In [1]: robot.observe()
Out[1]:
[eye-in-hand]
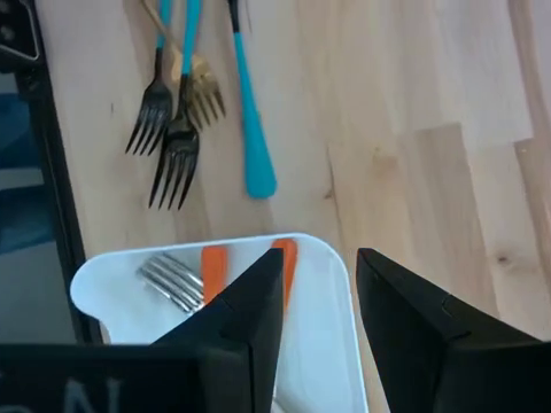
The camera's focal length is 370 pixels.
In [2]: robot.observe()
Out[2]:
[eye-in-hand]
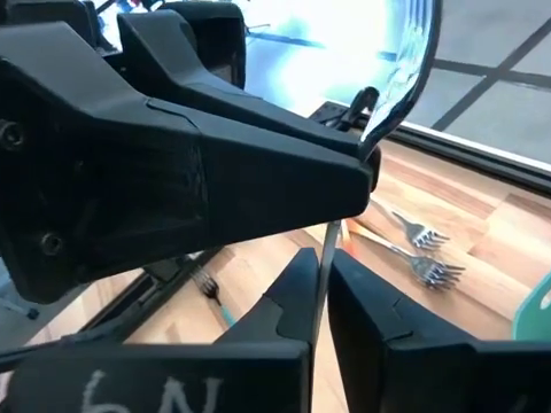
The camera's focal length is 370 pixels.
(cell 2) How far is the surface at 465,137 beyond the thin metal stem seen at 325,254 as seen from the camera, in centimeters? 150.9 cm
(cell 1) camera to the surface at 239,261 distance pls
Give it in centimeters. 25.6 cm
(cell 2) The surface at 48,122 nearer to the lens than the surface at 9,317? yes
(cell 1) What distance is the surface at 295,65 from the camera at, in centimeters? 25.2 cm
